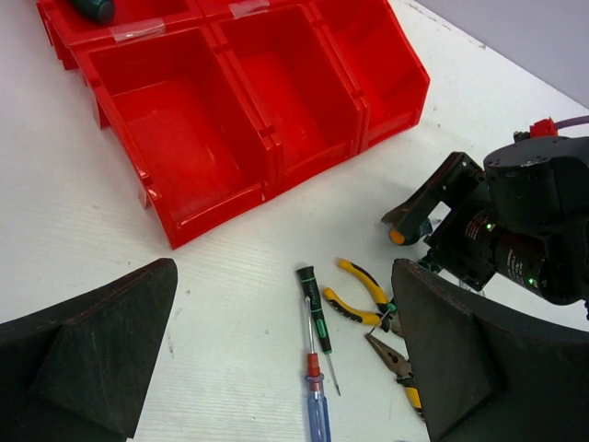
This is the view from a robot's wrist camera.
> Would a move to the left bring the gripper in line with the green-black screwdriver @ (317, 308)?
No
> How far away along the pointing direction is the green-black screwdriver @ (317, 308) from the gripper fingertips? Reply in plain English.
Counting only the direction the gripper points, the green-black screwdriver @ (317, 308) is ahead of the jaw tips by 9.6 cm.
